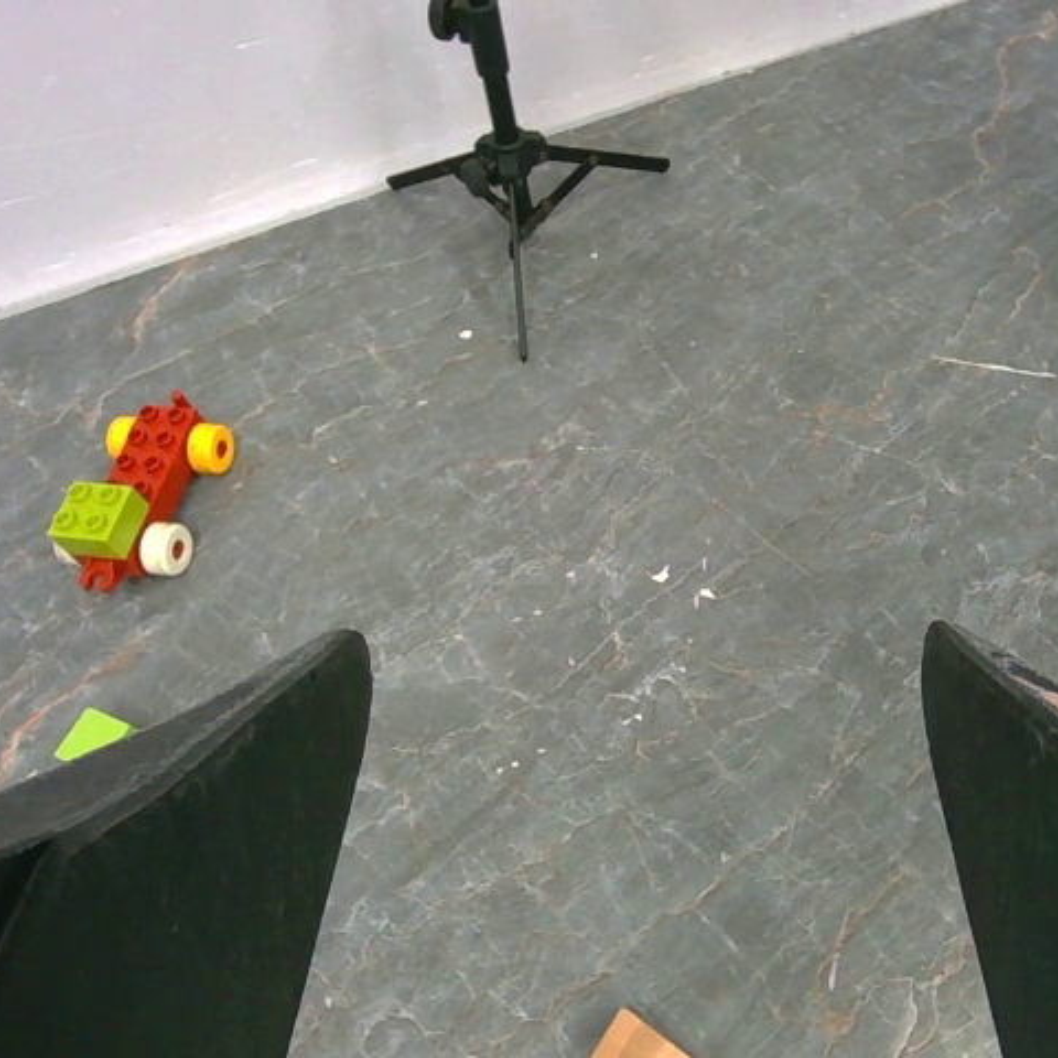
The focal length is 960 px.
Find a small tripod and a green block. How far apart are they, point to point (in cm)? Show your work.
Small tripod: pixel (492, 175), depth ≈ 55.8 cm
Green block: pixel (98, 523), depth ≈ 45.6 cm
Gap in the image plane ≈ 26.8 cm
Depth gap = 55.8 - 45.6 = 10.2 cm
Straight-line distance = sqrt(gap in the image plane^2 + depth gap^2) = sqrt(26.8^2 + 10.2^2) = 28.7 cm
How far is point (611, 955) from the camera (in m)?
0.394
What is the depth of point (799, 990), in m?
0.385
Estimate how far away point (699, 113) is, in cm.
66.8
